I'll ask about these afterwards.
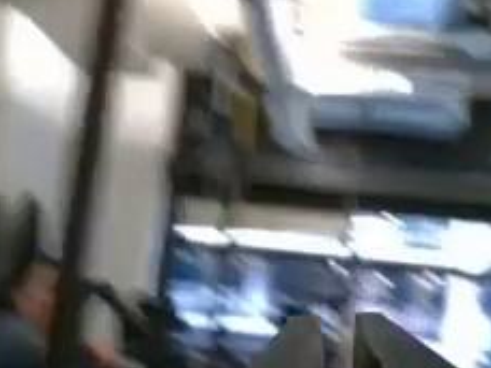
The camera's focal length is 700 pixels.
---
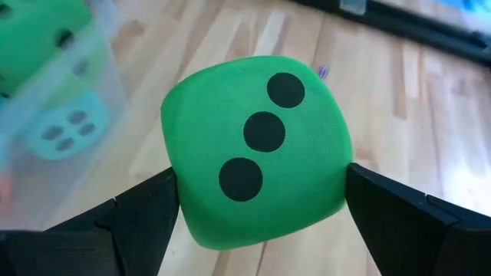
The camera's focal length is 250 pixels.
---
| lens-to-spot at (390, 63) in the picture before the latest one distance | 4.40m |
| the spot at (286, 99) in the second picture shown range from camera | 0.11m |
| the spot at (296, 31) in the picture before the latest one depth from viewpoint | 4.14m |
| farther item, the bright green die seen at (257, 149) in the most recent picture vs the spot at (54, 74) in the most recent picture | the spot at (54, 74) in the most recent picture |
